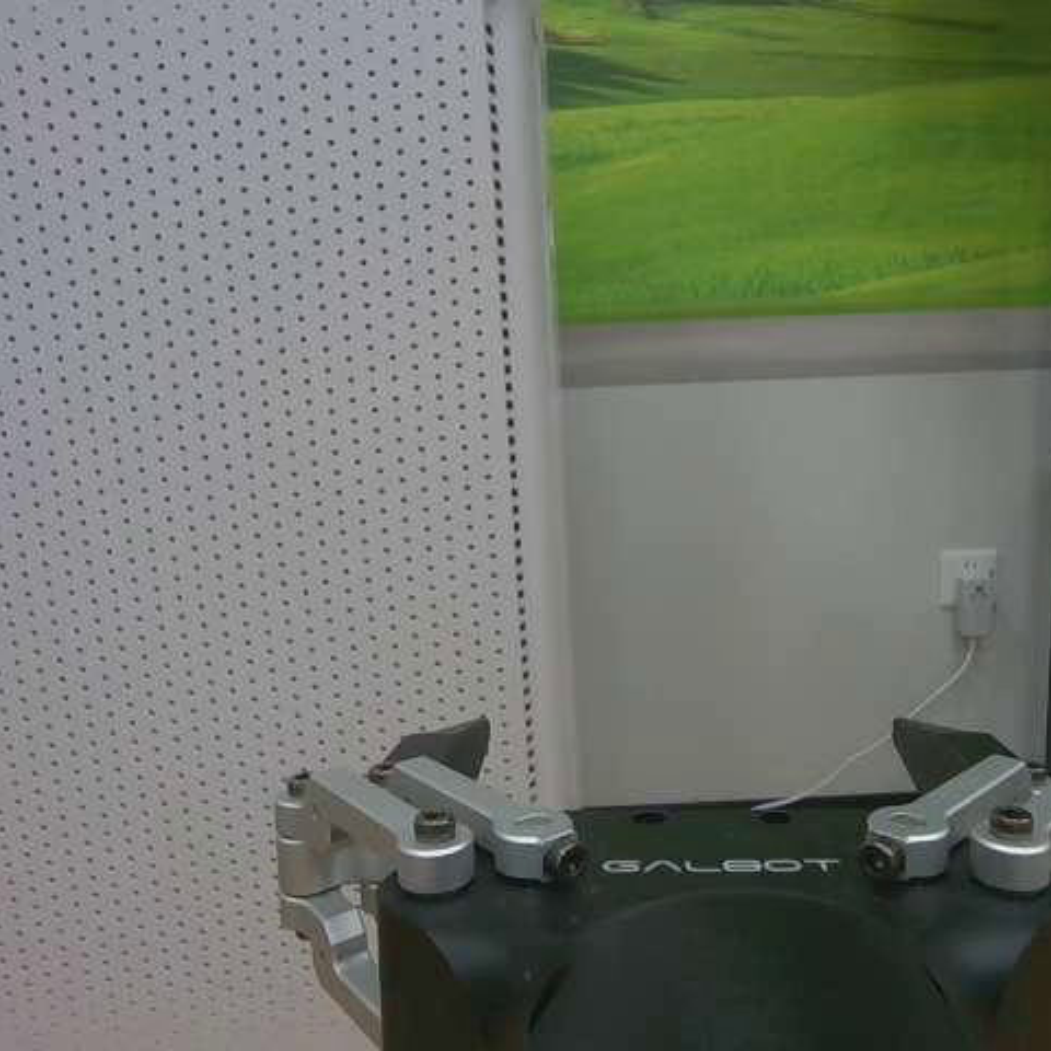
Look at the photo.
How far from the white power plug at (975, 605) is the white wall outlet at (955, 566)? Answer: 0.062 m
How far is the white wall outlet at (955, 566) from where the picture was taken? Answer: 1.242 m
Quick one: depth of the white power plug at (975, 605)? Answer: 1.224 m
